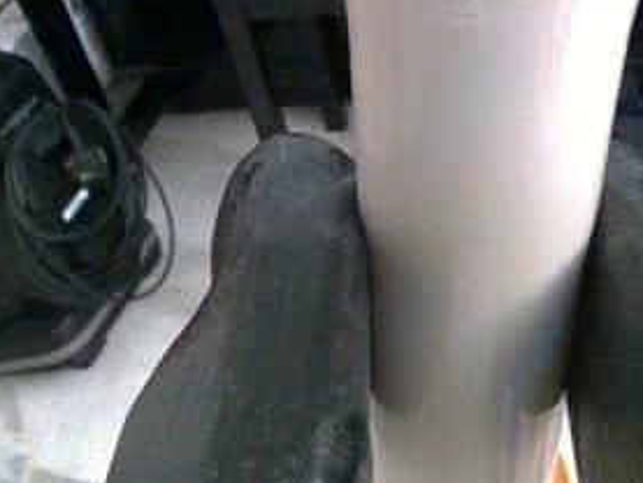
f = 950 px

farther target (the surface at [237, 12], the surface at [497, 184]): the surface at [237, 12]
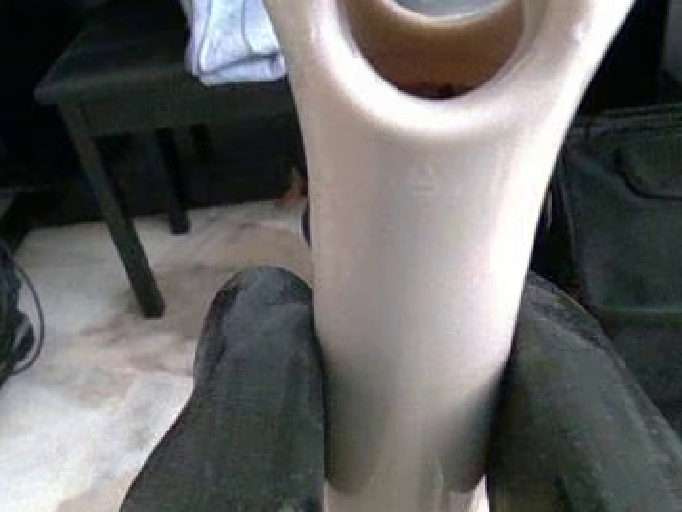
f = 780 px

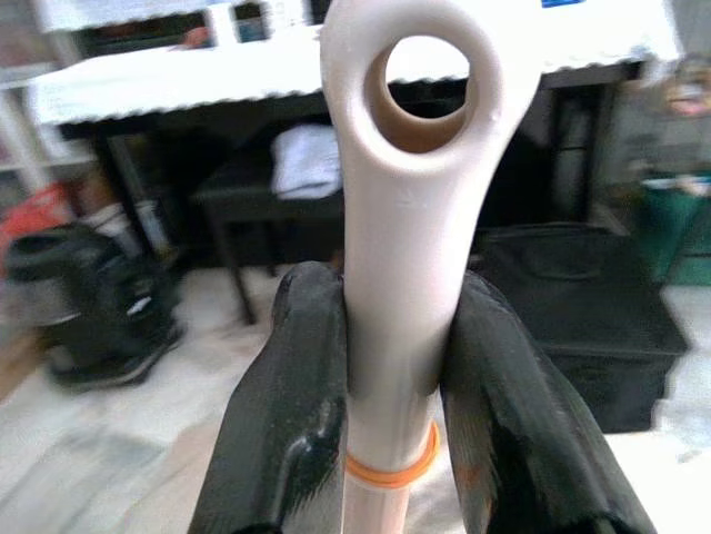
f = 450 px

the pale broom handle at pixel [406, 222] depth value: 0.066 m
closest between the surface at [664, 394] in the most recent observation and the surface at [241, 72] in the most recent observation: the surface at [664, 394] in the most recent observation
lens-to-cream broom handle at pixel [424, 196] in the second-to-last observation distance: 0.064 m
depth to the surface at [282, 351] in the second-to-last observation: 0.079 m
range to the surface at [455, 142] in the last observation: 0.062 m
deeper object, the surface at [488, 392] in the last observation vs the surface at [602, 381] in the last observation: the surface at [602, 381] in the last observation
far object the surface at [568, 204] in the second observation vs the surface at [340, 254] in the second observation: the surface at [568, 204] in the second observation
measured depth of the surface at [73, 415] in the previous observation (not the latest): 1.188 m
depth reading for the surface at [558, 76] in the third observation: 0.970 m
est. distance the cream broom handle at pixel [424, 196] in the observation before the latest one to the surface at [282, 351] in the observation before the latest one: 0.025 m
